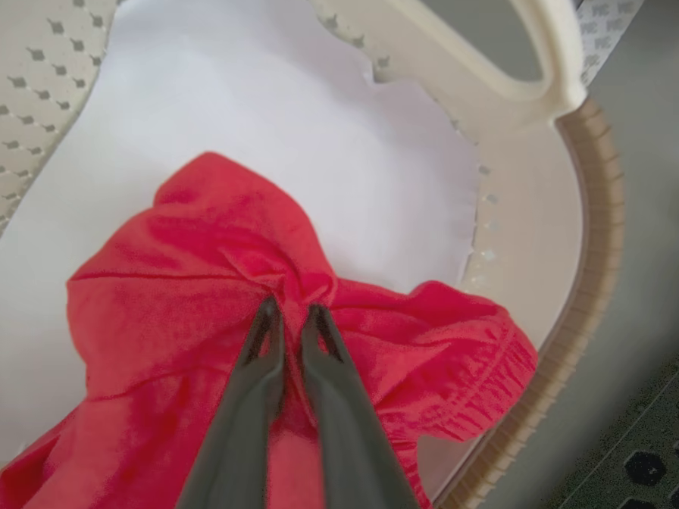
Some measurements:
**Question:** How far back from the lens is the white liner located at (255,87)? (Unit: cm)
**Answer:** about 17.5 cm

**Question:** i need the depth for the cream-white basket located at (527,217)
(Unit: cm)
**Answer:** about 17.9 cm

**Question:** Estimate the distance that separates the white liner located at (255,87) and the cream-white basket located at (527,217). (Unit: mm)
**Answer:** about 139 mm

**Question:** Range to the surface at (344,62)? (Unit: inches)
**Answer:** about 6.5 in

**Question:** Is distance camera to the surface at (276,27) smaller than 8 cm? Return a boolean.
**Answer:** false

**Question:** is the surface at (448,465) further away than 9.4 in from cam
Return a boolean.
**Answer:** false

